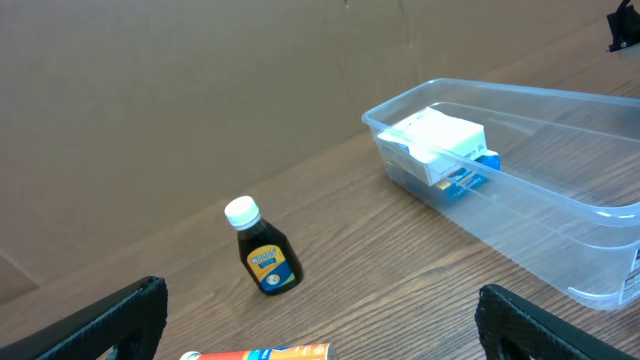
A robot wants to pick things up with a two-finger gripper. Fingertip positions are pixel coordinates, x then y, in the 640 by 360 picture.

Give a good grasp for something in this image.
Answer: [[222, 239], [283, 218]]

